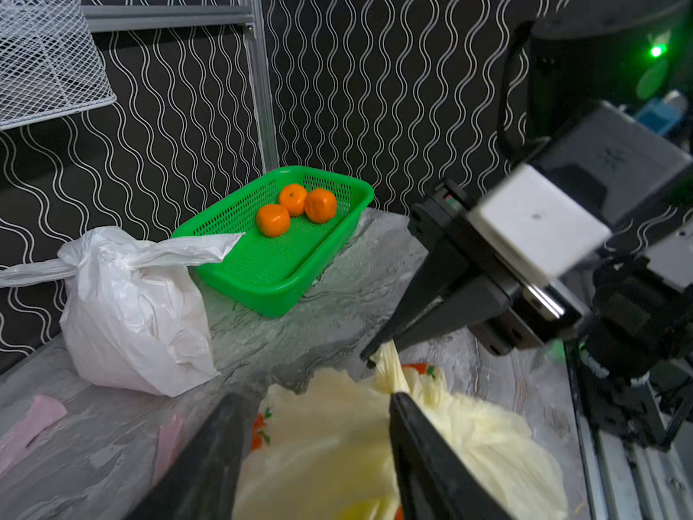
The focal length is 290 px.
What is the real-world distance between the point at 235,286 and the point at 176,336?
0.314 feet

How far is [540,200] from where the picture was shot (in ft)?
0.300

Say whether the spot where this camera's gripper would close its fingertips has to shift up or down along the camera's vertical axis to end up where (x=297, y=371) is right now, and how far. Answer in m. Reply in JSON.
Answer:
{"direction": "down", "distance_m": 0.102}

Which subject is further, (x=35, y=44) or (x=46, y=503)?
(x=46, y=503)

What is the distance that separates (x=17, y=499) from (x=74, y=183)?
39.9 centimetres

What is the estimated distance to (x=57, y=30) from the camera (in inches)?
10.82

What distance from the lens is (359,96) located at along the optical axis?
680mm

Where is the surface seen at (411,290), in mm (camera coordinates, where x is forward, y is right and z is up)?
(169, 36, -16)

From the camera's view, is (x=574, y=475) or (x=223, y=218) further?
(x=223, y=218)

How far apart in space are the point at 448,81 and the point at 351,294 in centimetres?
44.5

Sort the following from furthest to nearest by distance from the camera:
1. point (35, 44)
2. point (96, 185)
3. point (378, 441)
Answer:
1. point (96, 185)
2. point (35, 44)
3. point (378, 441)

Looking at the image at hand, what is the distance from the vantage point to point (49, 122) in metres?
0.387

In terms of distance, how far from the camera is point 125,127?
0.486 metres

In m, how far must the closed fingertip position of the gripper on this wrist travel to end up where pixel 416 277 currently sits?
0.095

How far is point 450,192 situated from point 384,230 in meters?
0.513

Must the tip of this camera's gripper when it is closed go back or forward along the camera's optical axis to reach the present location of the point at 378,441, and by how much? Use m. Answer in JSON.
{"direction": "forward", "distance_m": 0.019}

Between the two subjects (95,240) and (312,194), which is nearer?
(95,240)

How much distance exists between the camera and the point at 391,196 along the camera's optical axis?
2.587 feet

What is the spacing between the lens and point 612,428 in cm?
37.4

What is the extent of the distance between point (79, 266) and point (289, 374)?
0.285m

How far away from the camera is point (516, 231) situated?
0.093 metres

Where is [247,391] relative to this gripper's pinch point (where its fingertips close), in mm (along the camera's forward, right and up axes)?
(296, -127, -121)

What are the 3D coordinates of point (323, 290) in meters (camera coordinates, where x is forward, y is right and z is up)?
(0.540, -0.046, -0.052)

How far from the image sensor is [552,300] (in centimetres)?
16.1

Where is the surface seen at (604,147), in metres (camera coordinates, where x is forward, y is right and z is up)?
(0.087, 0.072, 0.030)

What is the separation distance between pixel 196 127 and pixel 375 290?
52.4cm

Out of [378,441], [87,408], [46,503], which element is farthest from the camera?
[87,408]
